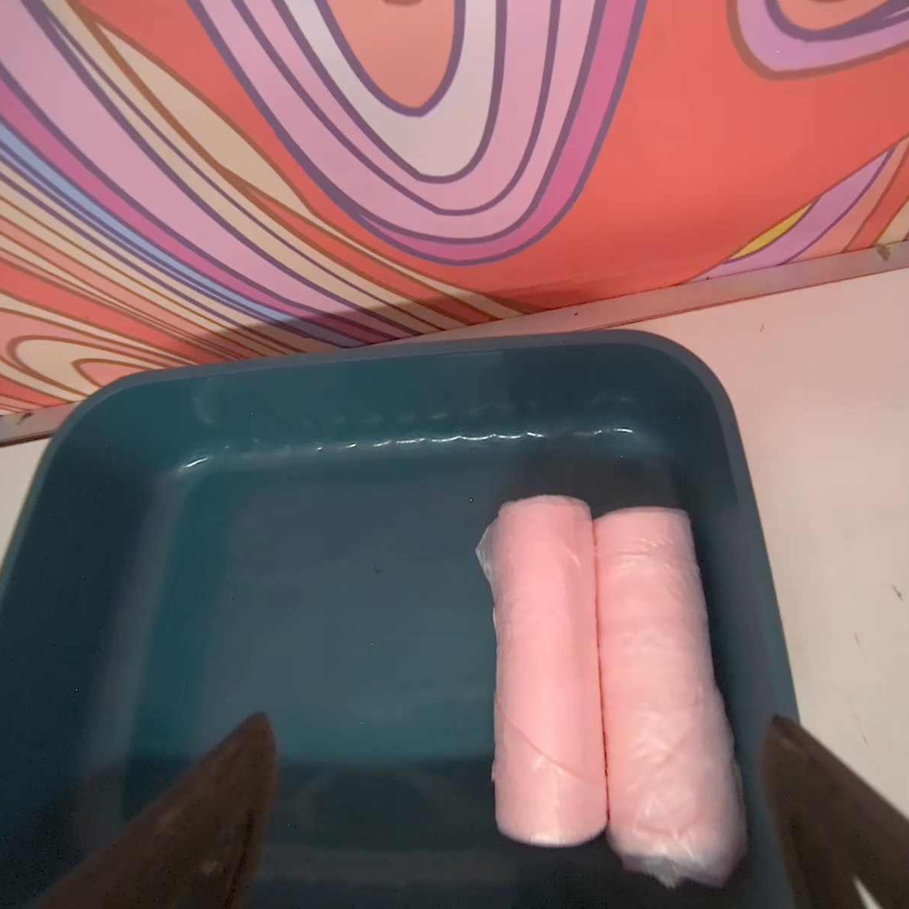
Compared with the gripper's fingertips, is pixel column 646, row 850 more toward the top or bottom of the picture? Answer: Pixel column 646, row 850 is nearer the bottom of the picture than the gripper's fingertips.
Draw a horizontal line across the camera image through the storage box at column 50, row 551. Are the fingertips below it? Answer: Yes.
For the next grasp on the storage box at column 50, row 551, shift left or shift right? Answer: Easy: left.
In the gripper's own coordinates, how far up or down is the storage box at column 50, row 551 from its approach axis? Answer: Shift 3 inches down.
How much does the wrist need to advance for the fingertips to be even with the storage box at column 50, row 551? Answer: Estimated 6 inches.
